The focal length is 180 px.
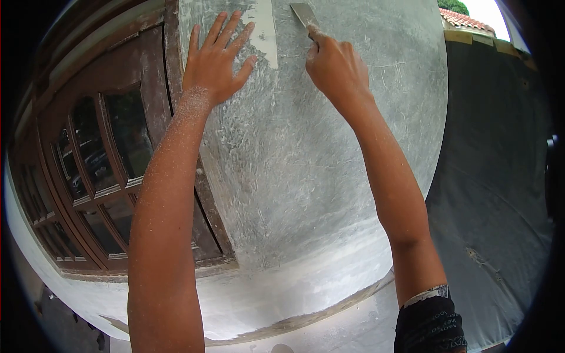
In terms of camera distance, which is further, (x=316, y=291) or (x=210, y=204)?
(x=316, y=291)

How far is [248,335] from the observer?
910 millimetres

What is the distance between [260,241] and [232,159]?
0.239 metres

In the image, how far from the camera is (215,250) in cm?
46.7

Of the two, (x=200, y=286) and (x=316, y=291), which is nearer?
(x=200, y=286)

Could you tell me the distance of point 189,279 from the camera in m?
0.139

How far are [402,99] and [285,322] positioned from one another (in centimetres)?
133.7

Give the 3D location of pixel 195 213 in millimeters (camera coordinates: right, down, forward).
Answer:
(-211, 80, 401)

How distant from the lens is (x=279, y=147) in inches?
14.03

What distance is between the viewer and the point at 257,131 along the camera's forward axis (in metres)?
0.326

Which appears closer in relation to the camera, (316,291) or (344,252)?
(344,252)

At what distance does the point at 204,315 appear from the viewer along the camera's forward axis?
1.963ft

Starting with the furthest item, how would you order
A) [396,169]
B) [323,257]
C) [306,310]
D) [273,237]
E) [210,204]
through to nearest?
1. [306,310]
2. [323,257]
3. [273,237]
4. [210,204]
5. [396,169]

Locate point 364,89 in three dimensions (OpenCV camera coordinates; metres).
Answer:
(0.104, -0.116, 0.190)

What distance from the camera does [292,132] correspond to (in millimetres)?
349

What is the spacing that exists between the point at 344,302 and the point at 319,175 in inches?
46.72

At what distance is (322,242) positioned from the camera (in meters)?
0.548

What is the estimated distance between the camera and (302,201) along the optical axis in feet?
1.441

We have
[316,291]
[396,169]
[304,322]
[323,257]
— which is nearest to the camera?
[396,169]

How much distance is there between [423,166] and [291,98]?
61.8 centimetres

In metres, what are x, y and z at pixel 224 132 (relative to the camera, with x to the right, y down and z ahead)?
(-0.103, -0.087, 0.305)

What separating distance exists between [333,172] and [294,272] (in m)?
0.391

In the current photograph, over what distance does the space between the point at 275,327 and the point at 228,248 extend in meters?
0.944
